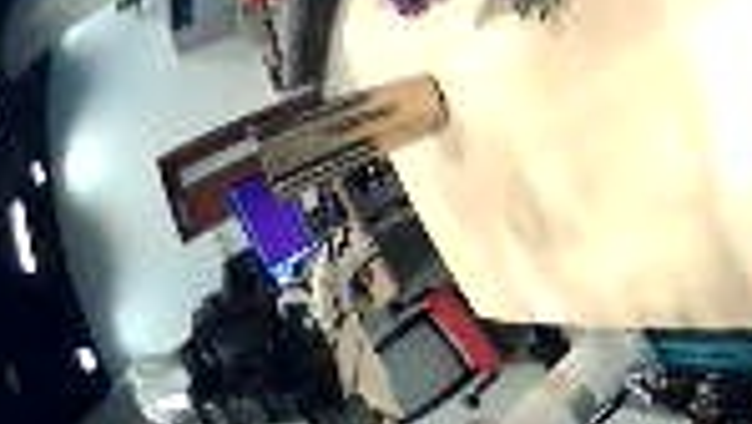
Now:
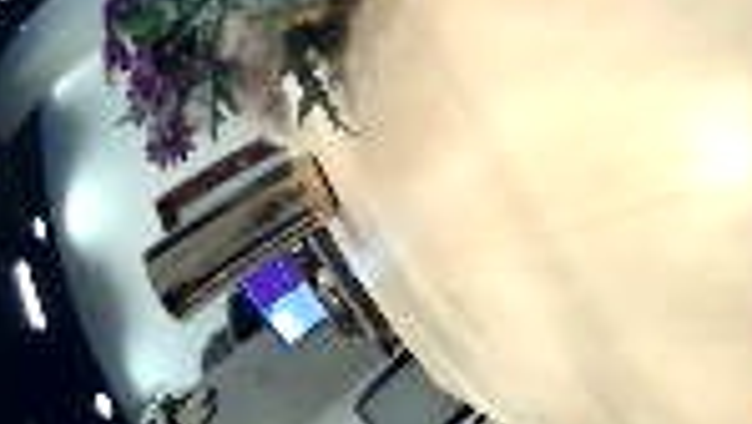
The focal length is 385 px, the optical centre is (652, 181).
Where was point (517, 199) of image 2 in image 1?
[713, 56]
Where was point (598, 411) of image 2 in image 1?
[714, 223]
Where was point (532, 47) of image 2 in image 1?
out of view
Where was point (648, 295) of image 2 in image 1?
out of view
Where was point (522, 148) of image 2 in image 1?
[729, 27]
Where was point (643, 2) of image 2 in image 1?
out of view
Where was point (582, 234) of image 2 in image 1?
out of view
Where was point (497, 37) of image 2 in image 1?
out of view
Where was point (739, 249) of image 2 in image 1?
out of view
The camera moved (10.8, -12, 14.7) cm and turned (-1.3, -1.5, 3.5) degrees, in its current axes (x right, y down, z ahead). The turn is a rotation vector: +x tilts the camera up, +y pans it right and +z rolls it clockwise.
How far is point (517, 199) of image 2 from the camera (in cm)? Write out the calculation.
In image 1: (713, 56)
Lens distortion: small
Corrected for the turn = (713, 56) rotated by (1.3, 1.5, -3.5) degrees = (716, 42)
Disparity in x = 716 − 517 = 199 px
Pixels from centre = 716 − 652 = 64 px
Depth = (focal length × move right − pixels from centre × move ahead) / disparity = (385 × 10.8 − 64 × 14.7) / 199 = (4158 − 940.8) / 199 = 3217.2 / 199 = 16.2 cm
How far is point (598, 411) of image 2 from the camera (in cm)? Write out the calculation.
In image 1: (714, 223)
Lens distortion: too large to triangulate
Depth ≈ 22.6 cm
